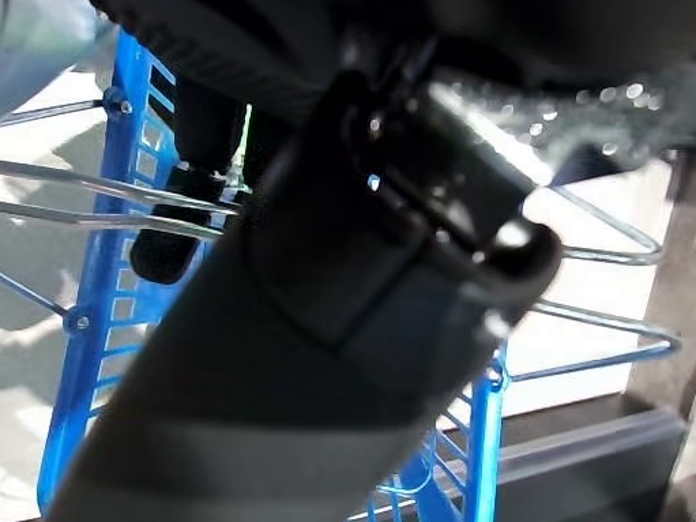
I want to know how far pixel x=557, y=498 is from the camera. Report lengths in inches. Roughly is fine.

28 in

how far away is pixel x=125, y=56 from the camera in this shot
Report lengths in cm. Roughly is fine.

22 cm

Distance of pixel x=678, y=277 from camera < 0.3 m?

No

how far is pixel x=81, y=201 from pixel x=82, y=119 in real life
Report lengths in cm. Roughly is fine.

9 cm

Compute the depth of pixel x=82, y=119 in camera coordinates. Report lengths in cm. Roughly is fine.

46 cm

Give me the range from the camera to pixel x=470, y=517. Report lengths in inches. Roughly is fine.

9 in

